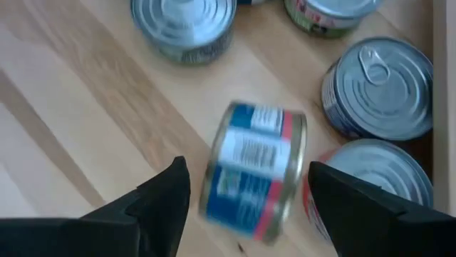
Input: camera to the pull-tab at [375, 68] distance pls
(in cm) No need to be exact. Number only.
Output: 19
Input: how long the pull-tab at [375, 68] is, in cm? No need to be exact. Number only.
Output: 3
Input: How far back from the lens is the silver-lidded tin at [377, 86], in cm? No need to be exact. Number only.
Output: 18
